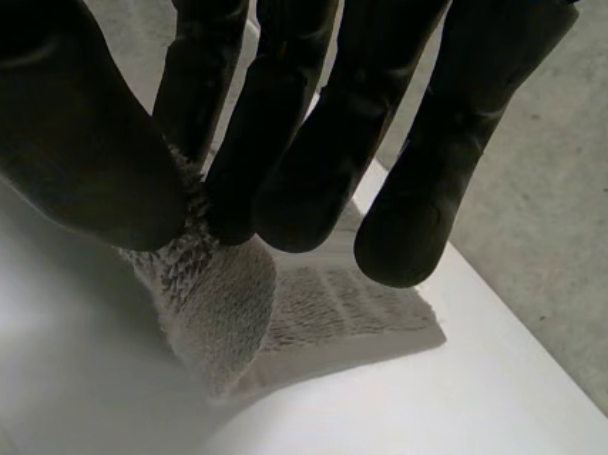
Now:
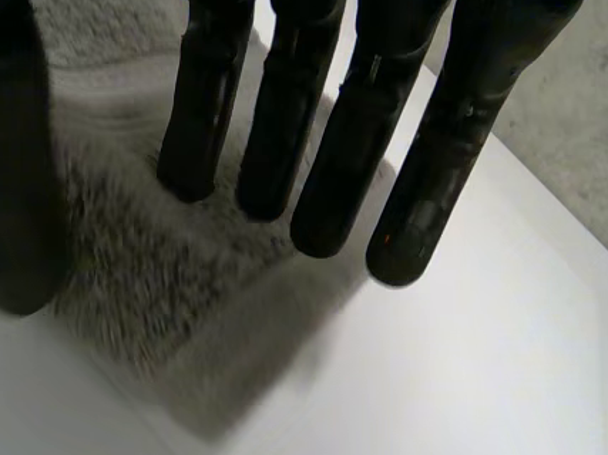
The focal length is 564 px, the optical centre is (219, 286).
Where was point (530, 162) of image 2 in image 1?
[559, 356]
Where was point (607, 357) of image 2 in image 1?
out of view
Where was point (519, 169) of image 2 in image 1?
[547, 365]
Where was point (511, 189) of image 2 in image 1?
[537, 397]
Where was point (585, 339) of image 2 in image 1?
out of view
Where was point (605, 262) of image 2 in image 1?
out of view
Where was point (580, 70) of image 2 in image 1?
[607, 280]
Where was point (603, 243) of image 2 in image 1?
out of view
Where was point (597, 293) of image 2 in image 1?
out of view
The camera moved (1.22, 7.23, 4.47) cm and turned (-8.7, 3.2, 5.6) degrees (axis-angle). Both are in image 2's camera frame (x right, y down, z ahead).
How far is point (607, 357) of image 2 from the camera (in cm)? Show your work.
Match in image 1: out of view, so can't triangulate
Estimated depth ≈ 32.4 cm
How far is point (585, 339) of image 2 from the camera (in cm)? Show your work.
Match in image 1: out of view, so can't triangulate
Estimated depth ≈ 32.1 cm
